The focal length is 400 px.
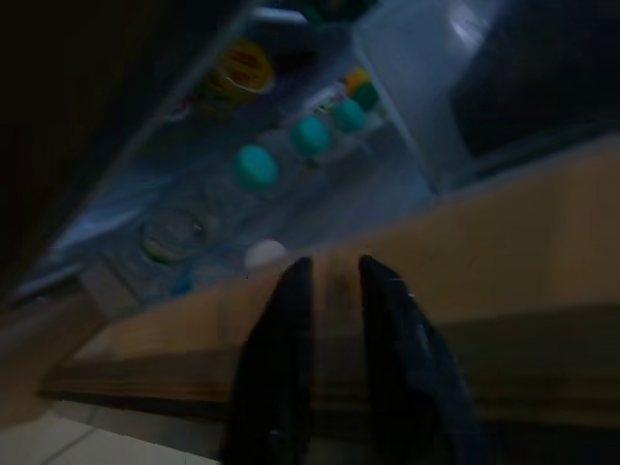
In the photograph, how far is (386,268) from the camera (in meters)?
0.10

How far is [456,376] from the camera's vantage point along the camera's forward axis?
0.237ft

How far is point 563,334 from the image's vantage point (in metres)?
0.08

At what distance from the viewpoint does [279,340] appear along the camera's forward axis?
7.8cm

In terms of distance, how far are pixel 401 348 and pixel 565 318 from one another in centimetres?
4.0

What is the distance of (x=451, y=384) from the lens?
0.231ft

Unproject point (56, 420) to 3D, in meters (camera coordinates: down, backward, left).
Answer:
(0.388, -0.803, 0.526)

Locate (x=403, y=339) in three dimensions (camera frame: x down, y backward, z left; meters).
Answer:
(0.021, -0.075, -0.017)

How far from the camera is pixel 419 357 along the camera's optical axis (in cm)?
7.2

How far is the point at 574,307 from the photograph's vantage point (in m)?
0.09

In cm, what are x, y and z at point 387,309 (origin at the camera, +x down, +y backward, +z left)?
(1.6, -8.3, -1.5)

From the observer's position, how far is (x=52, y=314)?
2.635 ft

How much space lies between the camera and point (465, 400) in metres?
0.07

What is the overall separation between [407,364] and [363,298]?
0.03 metres
